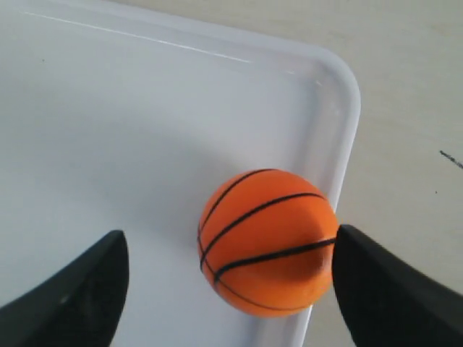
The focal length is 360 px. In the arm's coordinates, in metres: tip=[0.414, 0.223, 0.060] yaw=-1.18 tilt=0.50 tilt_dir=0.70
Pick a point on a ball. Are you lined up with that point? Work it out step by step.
Ball: at (268, 242)
Going straight down, the gripper lands at: (231, 252)
Error right in the image ≈ 0.013 m
Error up in the image ≈ 0.003 m
Image right, in the arm's axes = (cos(yaw), sin(yaw)) = (cos(-1.18), sin(-1.18)) = (0.381, -0.925)
Image up, in the arm's axes = (-sin(yaw), cos(yaw)) = (0.925, 0.381)
Move = error right × image right + error up × image up = 0.013 × (0.381, -0.925) + 0.003 × (0.925, 0.381) = (0.008, -0.011) m
Target = tip + move = (0.414, 0.223) + (0.008, -0.011) = (0.422, 0.212) m
Distance to move = √(0.008² + (-0.011)²) = 0.014 m
Lined up (within 0.02 m)? 0.014 < 0.02, so yes
